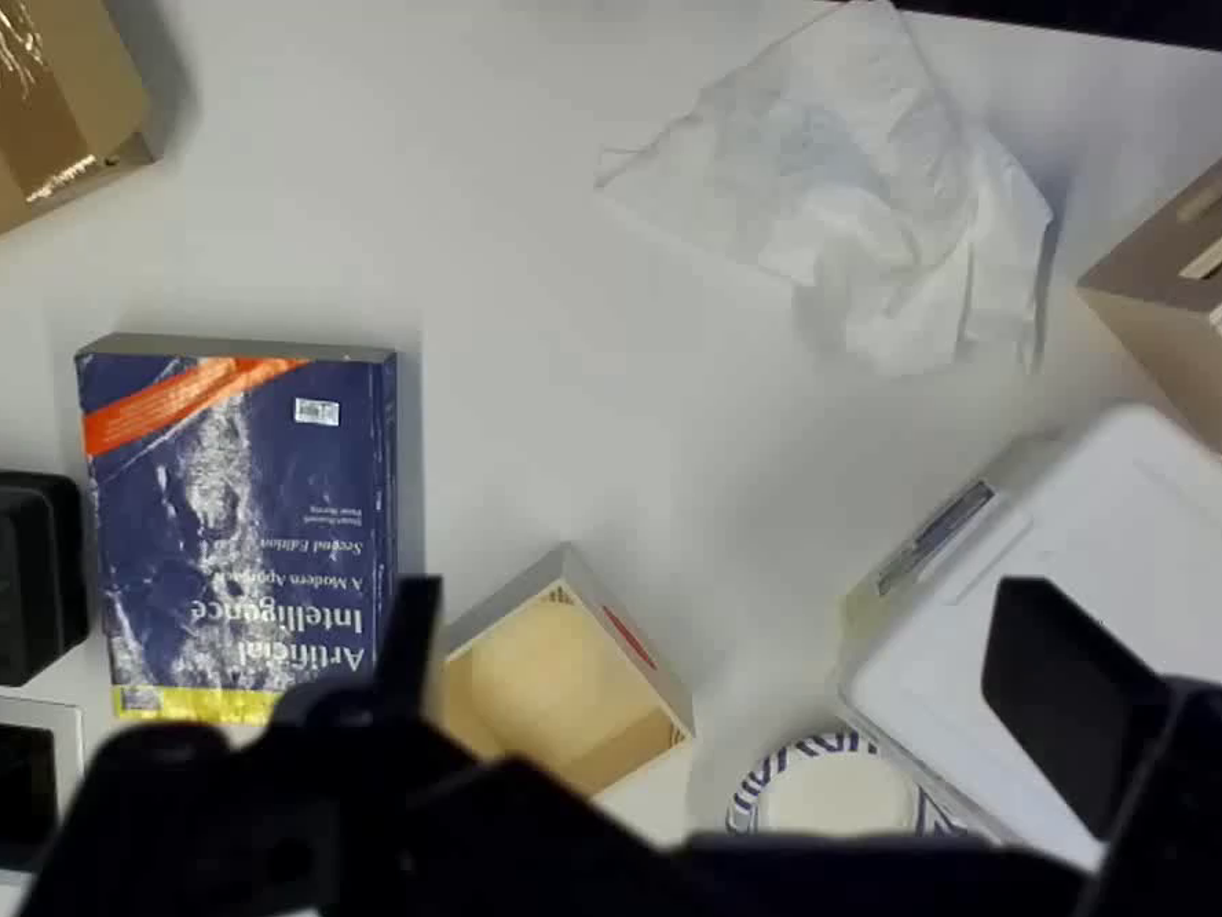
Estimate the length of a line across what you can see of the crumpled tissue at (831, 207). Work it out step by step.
True size ≈ 21.2 cm
Edges: (728, 73), (953, 364)
Apparent size = √((953 − 728)² + (364 − 73)²) = 368 px
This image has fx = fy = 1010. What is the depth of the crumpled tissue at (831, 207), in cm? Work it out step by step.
Depth = focal length × true size ÷ apparent size = 1010 × 21.2 ÷ 368 = 58.2 cm
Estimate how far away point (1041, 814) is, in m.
0.493
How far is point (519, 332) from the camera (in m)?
0.618
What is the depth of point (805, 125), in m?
0.555
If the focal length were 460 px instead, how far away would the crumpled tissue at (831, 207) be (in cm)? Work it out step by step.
Depth = focal length × true size ÷ apparent size = 460 × 21.2 ÷ 368 = 26.5 cm
